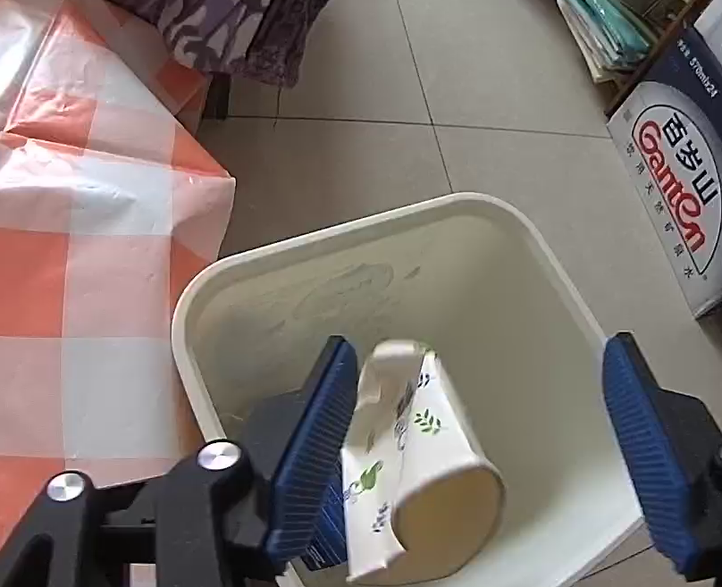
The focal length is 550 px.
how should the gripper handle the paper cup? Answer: Light grip, it's thin and crushes easily
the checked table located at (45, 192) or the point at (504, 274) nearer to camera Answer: The checked table located at (45, 192)
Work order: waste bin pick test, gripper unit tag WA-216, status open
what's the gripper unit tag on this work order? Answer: The gripper unit tag is WA-216.
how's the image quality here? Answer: Fairly soft, but evenly lit and readable
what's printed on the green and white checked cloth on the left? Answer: The checked cloth is orange-red and white, not green and white, and it has no print on it besides the checks.
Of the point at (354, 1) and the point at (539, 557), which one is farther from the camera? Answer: The point at (354, 1)
